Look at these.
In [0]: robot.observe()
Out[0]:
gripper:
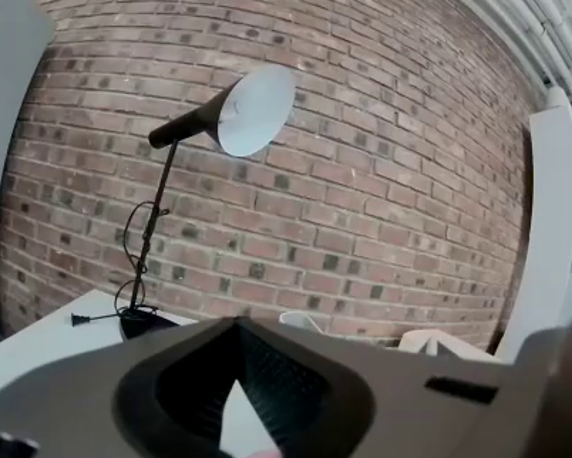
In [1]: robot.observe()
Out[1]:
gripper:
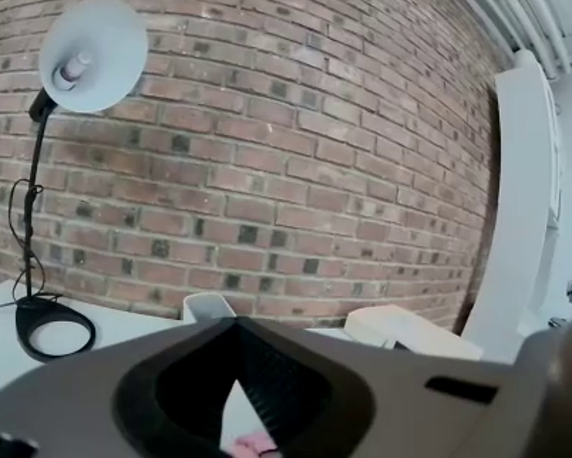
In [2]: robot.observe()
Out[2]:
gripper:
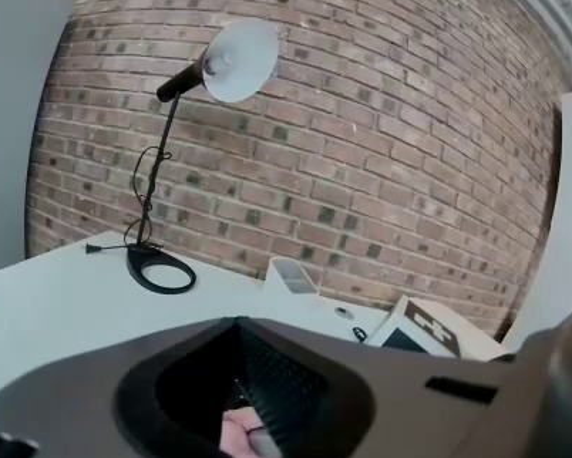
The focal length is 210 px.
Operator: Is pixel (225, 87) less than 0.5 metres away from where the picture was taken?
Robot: yes
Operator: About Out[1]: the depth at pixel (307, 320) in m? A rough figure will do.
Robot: 0.58
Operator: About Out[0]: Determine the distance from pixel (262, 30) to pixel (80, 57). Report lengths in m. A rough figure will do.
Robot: 0.56
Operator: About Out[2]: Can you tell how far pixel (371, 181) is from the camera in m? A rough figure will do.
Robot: 0.59
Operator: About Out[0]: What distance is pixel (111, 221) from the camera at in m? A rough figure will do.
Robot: 0.42
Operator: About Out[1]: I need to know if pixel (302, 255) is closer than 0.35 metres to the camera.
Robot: no
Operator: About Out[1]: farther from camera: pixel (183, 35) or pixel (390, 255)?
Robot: pixel (390, 255)
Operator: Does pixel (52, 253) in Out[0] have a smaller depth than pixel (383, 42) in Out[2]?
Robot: yes
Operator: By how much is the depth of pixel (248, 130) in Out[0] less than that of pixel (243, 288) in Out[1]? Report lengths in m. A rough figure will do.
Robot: 0.15
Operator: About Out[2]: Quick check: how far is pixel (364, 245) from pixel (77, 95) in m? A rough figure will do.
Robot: 1.01
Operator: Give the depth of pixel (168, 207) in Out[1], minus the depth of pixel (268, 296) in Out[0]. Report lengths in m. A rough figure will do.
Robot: -0.15
